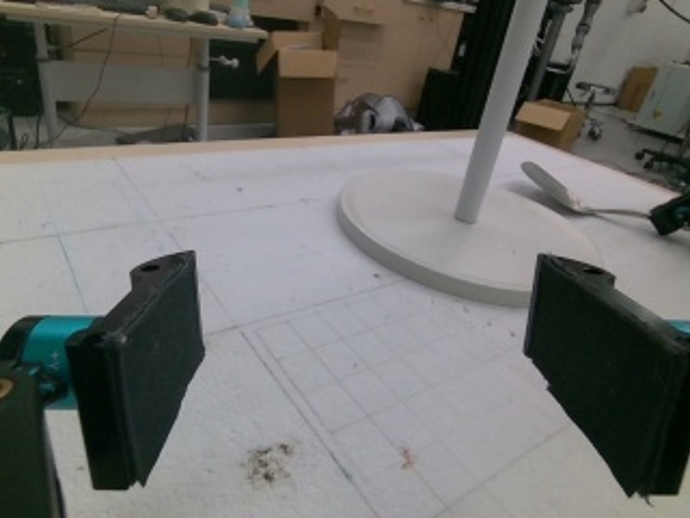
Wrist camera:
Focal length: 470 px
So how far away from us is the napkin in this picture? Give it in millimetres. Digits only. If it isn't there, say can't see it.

can't see it

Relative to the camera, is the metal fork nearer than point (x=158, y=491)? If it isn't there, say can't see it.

can't see it

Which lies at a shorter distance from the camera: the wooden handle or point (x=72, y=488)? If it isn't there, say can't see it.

can't see it

